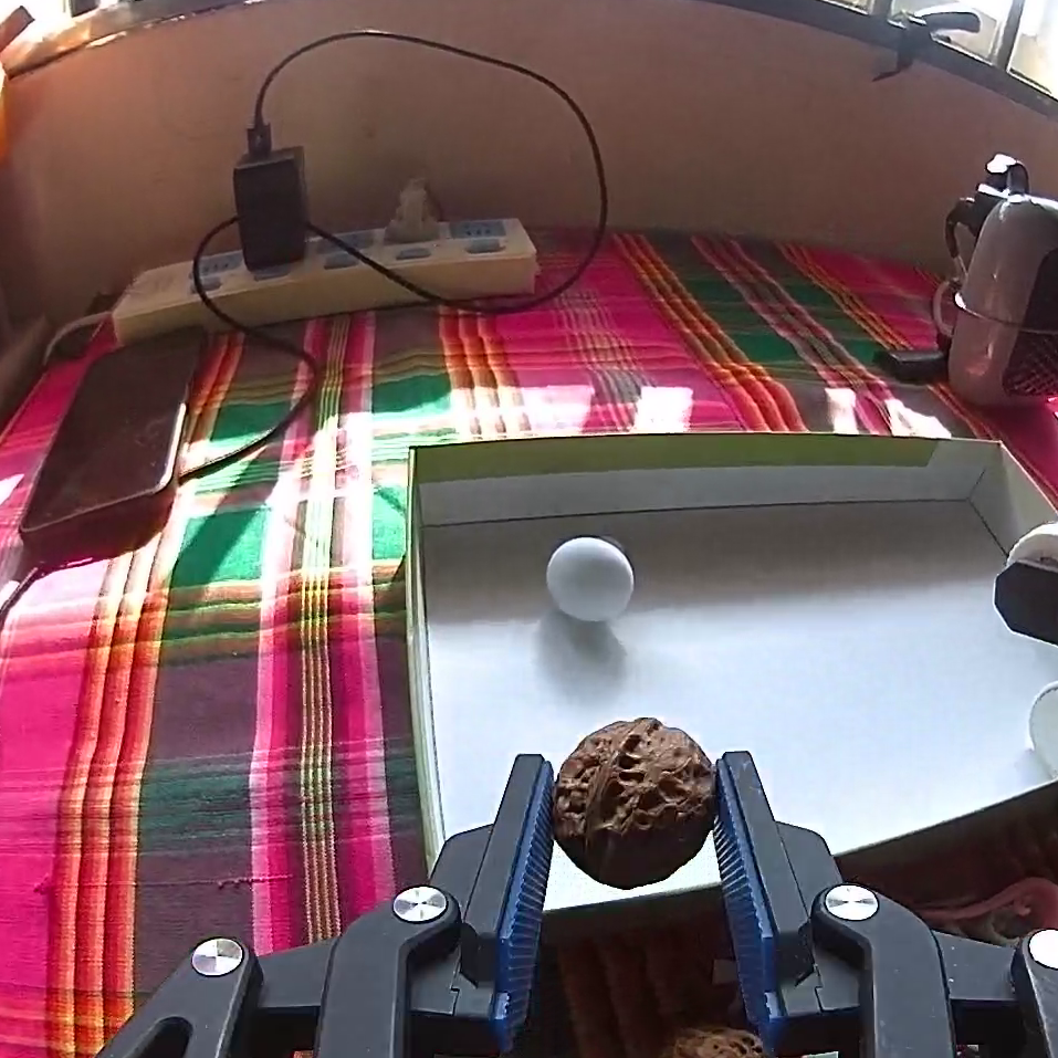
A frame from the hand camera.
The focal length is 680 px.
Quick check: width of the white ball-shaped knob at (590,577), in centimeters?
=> 2.6 cm
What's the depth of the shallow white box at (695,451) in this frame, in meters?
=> 0.231 m
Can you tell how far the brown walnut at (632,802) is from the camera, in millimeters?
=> 108 mm
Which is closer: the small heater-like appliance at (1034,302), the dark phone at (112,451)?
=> the dark phone
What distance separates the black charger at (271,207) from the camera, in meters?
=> 0.295 m
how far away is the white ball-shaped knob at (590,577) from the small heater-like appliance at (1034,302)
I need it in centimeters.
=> 29.2 cm
